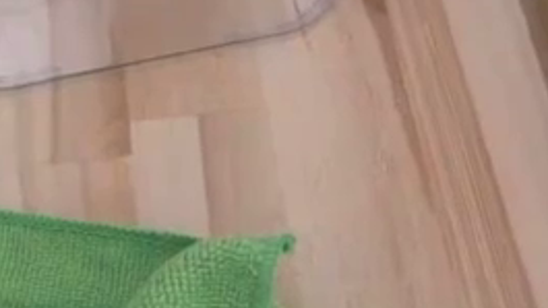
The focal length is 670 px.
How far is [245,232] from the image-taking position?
21.3 centimetres

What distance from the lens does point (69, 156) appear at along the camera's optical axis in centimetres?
21.5

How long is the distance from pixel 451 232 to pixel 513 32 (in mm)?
78

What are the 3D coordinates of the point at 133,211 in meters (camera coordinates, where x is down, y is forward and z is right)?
(0.018, 0.210, -0.045)

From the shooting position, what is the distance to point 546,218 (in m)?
0.230

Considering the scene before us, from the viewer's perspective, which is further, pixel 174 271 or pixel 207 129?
pixel 207 129

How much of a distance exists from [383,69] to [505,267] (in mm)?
75

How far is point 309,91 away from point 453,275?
75mm

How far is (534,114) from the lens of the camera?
0.245 meters

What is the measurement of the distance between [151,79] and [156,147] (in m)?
0.026

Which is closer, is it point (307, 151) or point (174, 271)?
point (174, 271)

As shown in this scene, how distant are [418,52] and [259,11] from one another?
0.058m

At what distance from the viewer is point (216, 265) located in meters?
0.190

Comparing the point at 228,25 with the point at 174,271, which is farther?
the point at 228,25

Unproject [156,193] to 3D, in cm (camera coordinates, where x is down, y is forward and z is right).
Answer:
(1.2, 21.4, -3.8)

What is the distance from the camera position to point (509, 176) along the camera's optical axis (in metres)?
0.234

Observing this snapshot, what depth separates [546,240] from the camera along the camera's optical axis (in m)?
0.227

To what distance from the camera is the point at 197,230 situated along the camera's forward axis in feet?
0.691

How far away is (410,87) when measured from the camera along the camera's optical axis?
0.797ft

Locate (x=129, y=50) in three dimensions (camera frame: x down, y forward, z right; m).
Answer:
(-0.035, 0.226, -0.049)
